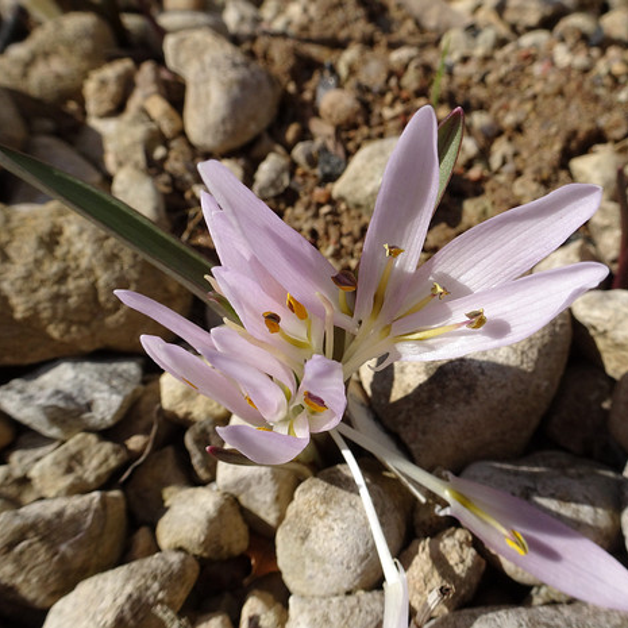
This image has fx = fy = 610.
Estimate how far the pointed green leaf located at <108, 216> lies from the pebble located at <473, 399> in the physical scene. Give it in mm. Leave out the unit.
51
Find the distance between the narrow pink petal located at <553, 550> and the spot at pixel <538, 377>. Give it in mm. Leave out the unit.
24
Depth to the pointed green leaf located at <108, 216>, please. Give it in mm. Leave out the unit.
69
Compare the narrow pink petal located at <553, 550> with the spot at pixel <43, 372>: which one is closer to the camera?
narrow pink petal located at <553, 550>
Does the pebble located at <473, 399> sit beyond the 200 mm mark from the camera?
No.
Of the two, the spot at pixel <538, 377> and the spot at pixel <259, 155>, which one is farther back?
spot at pixel <259, 155>
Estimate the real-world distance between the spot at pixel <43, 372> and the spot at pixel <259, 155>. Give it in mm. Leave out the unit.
53
